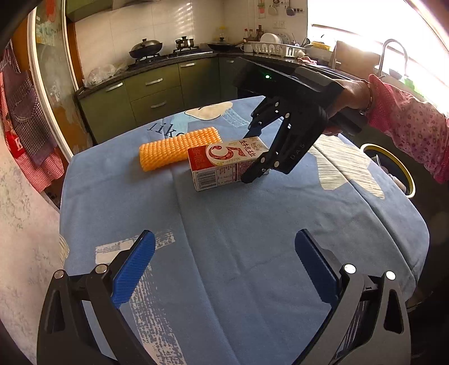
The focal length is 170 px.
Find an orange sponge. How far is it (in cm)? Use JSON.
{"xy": [158, 154], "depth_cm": 25.7}
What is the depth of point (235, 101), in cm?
39.5
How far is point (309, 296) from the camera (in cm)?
13.4
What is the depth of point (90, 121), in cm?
101.6
